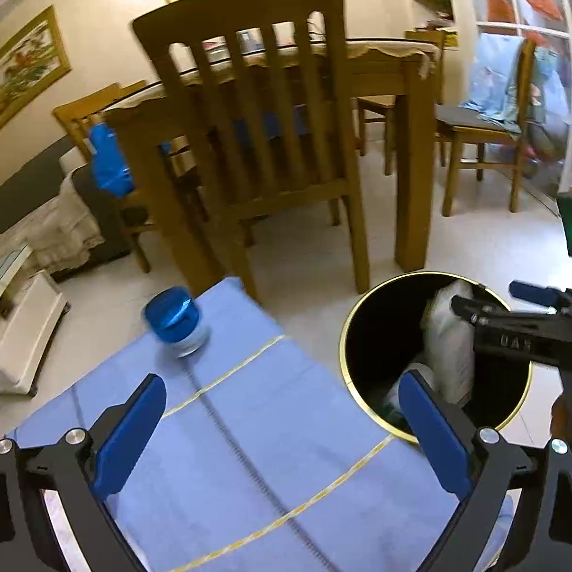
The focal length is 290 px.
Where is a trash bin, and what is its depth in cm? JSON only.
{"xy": [382, 334], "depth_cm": 39.8}
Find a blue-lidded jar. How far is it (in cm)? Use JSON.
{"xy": [172, 313], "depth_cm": 29.2}
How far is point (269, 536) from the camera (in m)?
0.169
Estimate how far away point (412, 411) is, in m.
0.093
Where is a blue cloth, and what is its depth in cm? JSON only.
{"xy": [237, 458], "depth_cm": 22.5}
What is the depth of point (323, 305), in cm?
94.3
